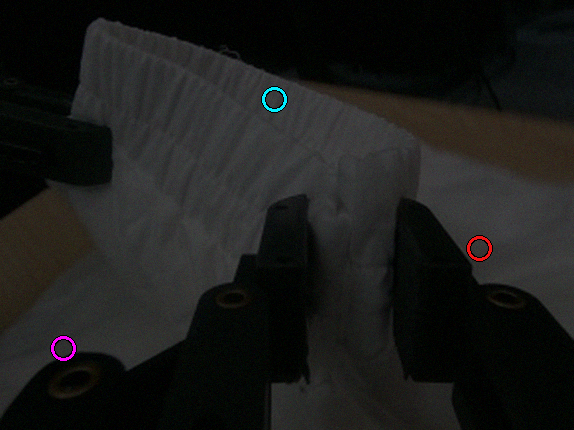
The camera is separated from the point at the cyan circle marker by 17.1 cm.
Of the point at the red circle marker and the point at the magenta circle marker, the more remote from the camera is the point at the magenta circle marker.
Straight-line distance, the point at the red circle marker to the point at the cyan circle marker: 18.1 cm.
